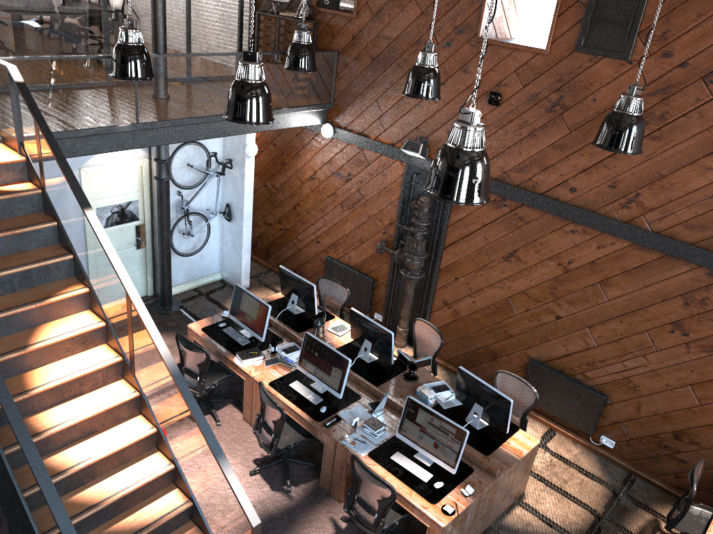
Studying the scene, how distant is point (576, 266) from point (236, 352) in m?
4.14

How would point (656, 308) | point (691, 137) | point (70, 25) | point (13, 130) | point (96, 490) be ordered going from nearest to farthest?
point (96, 490) < point (13, 130) < point (691, 137) < point (656, 308) < point (70, 25)

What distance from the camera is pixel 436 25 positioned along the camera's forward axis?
766cm

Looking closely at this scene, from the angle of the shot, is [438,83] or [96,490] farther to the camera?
[438,83]

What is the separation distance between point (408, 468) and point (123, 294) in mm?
3115

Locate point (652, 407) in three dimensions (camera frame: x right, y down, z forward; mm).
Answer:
(3394, 1607, 7073)

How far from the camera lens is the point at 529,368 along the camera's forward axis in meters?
7.95

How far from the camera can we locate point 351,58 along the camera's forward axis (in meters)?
8.68

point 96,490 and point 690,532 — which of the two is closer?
point 96,490

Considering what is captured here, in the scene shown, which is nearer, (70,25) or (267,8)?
(70,25)

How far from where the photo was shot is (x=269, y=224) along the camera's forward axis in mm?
10884

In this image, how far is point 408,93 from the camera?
22.3 ft

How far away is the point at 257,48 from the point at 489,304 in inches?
205

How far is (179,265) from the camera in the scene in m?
9.87

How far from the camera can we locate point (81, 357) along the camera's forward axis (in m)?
5.30

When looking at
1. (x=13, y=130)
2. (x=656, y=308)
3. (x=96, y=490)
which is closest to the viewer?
(x=96, y=490)

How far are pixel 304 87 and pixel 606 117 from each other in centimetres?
442

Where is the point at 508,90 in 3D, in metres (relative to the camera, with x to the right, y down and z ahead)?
(1.78, -2.08, 7.24)

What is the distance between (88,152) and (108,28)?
241 cm

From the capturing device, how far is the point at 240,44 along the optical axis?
978cm

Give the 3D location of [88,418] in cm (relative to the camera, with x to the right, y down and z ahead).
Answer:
(-217, 123, 500)

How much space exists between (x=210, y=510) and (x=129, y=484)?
68 cm

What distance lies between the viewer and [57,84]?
613cm
